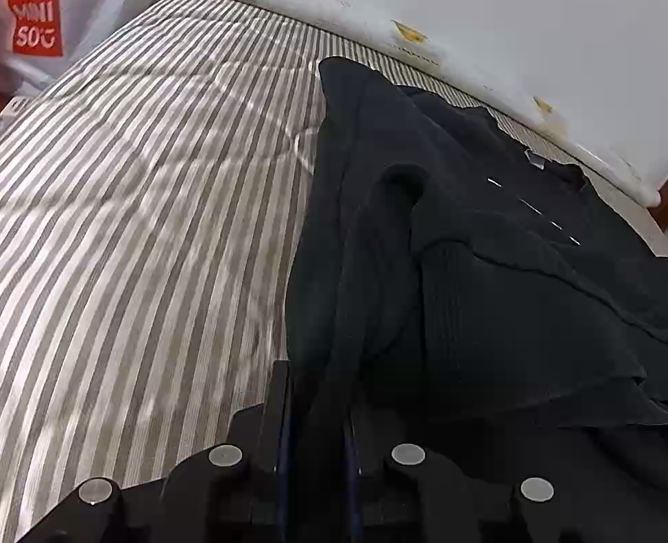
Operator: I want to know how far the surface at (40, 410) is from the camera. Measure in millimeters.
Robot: It's roughly 108 mm from the lens.
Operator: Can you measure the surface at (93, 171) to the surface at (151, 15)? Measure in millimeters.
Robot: ~254 mm
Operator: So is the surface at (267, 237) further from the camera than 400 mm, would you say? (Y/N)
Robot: N
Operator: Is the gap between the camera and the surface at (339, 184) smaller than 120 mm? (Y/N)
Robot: N
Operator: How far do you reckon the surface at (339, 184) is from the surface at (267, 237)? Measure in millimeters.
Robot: About 44 mm, straight-line.
